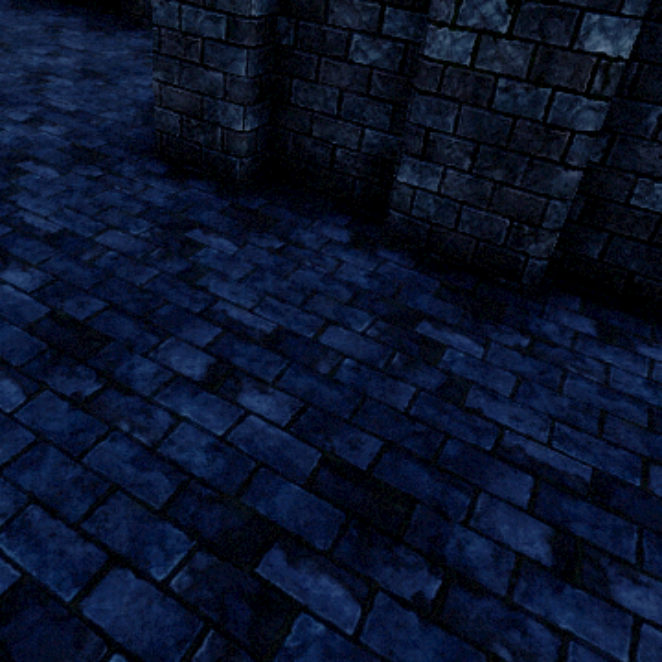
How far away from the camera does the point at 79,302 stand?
9.44 ft

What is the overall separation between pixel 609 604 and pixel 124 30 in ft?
26.3

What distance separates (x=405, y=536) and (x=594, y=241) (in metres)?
2.20

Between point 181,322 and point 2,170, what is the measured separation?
2089mm

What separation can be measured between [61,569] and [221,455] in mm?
645

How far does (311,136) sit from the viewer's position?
393cm

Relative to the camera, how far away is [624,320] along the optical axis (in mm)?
3440

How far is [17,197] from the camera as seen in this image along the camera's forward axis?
357 centimetres

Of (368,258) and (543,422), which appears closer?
(543,422)

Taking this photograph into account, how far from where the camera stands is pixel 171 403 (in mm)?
2474

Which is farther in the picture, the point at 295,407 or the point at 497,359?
the point at 497,359

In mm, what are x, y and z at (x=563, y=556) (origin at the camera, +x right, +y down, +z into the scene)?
(798, 759, 2223)

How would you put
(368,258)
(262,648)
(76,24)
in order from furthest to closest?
(76,24), (368,258), (262,648)

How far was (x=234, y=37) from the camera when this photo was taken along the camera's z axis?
11.4 feet

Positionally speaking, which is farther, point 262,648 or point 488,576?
point 488,576

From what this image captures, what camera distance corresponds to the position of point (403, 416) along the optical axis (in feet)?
8.58

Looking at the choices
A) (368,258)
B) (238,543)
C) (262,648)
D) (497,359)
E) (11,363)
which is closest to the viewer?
(262,648)

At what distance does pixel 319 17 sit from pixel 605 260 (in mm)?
2277

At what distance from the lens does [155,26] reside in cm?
369

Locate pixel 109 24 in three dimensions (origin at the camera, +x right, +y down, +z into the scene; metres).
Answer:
(-3.05, -4.21, 7.42)

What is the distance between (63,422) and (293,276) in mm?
1460

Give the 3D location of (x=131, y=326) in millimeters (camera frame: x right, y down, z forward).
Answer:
(-964, -36, 2799)

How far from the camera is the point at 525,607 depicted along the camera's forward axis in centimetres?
206
